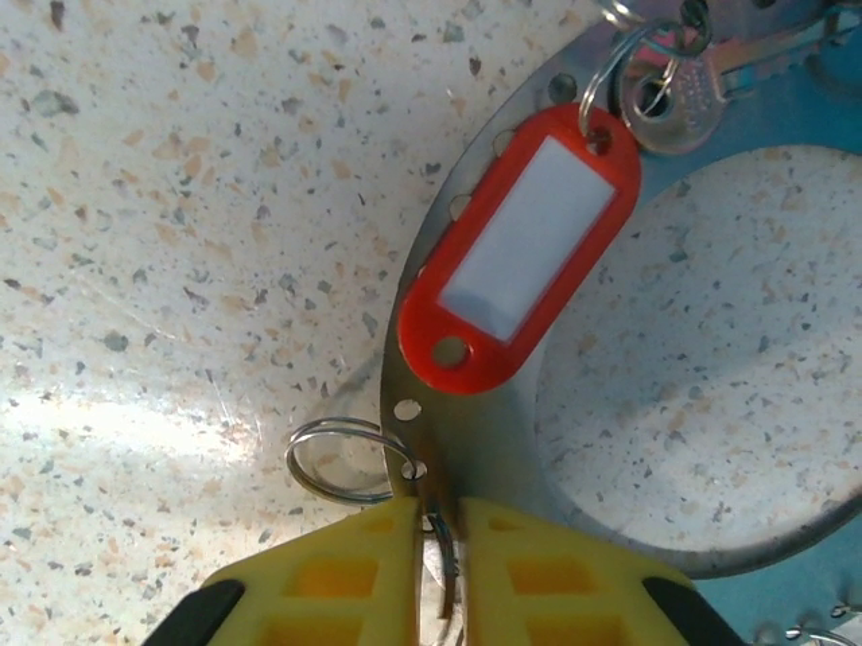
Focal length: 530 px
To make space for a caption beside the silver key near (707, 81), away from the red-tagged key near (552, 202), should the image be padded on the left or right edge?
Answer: right
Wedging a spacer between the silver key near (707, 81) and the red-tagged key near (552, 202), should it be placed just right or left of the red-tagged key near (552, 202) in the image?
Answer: right
